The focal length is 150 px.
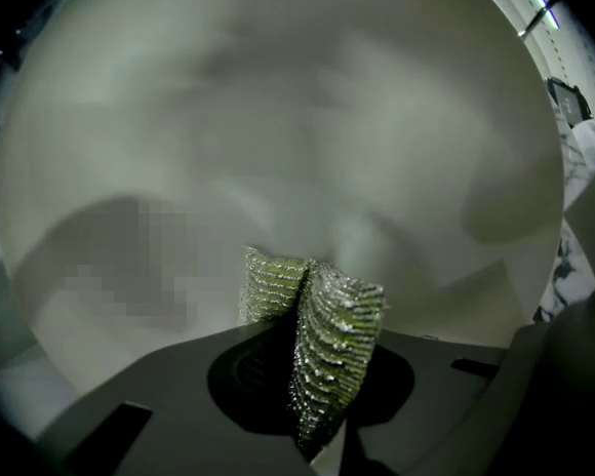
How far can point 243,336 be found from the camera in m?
0.069

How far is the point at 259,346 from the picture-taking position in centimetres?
6.6

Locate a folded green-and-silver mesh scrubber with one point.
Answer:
(338, 330)

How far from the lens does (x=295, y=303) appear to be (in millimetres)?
94

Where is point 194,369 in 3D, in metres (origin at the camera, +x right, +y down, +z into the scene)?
(-0.040, 0.050, 0.043)

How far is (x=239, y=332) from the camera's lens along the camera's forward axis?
7.4 cm

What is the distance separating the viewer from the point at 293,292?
0.096 meters

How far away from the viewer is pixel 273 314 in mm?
97

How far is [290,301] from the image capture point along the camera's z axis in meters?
0.095

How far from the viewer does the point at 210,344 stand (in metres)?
0.062
